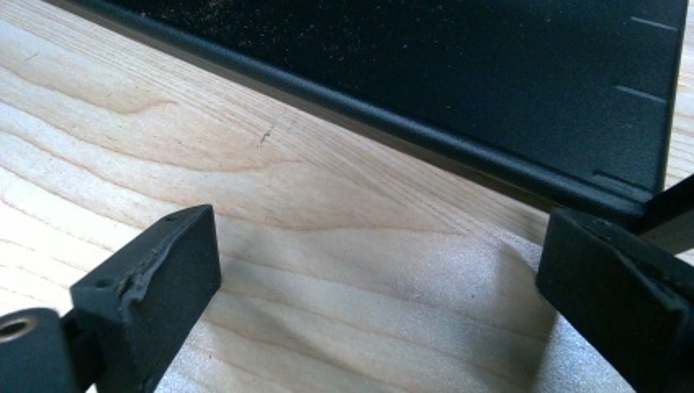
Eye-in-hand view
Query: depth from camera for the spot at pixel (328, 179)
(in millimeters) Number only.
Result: 141
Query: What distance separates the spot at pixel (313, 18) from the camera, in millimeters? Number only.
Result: 158
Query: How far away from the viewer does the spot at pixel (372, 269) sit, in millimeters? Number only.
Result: 126
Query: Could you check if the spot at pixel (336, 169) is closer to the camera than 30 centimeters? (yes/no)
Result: yes
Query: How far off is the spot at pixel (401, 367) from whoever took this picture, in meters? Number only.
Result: 0.11
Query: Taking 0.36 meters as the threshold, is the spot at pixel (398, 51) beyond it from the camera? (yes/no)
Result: no
